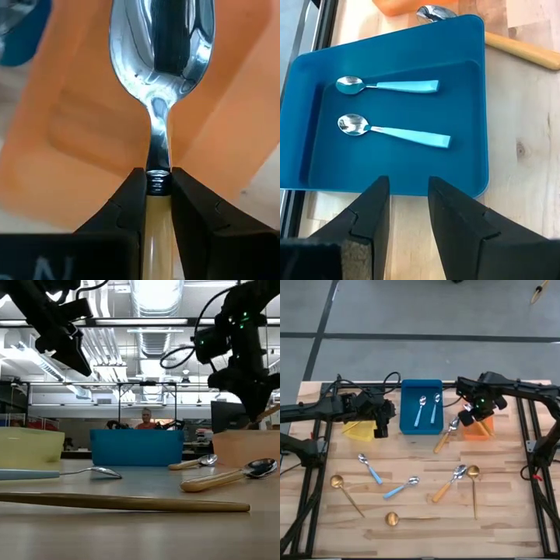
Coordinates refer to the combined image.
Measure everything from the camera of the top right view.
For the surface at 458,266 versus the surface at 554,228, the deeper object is the surface at 554,228.
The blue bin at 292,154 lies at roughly 31.9 cm from the camera.
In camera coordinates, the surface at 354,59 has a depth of 33.0 cm.
